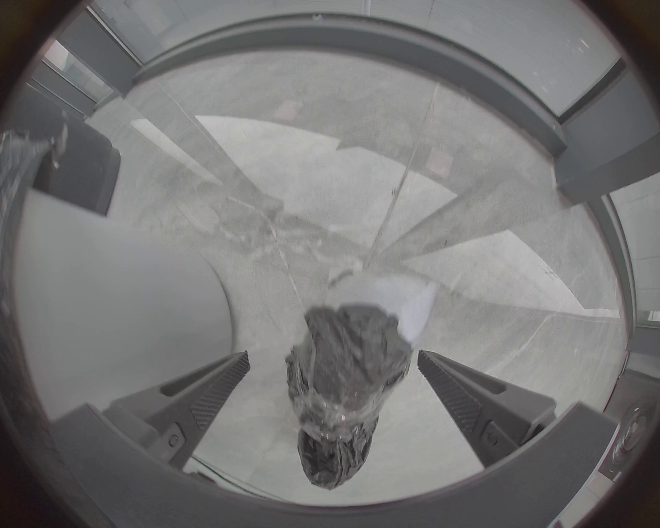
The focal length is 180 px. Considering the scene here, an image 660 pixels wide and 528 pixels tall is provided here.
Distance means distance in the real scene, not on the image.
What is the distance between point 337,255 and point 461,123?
211mm

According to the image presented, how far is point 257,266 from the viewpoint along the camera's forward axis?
5.90 inches

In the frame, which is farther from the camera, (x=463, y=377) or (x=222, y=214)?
(x=222, y=214)

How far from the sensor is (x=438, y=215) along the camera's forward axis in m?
0.140

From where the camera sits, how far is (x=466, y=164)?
13.8cm

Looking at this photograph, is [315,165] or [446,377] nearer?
[446,377]

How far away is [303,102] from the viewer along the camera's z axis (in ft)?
0.484

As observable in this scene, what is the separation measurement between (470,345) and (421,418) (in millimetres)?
95

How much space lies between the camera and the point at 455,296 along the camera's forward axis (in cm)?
14.1

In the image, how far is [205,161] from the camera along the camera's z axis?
0.153 m

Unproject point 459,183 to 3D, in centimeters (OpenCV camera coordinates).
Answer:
(12.8, -8.0, 13.9)

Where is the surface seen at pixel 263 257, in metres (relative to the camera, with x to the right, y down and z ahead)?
(-0.056, -0.006, 0.149)

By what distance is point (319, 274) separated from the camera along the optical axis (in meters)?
0.148

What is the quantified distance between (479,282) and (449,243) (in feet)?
0.171

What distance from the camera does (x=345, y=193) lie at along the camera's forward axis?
0.476 ft

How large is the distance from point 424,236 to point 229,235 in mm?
177

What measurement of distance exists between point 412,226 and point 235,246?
0.159 meters

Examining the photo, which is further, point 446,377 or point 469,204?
point 469,204

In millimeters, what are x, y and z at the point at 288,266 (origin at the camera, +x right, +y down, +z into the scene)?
(-34, 1, 148)

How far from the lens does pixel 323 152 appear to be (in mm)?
146

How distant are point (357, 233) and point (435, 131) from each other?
0.144 metres
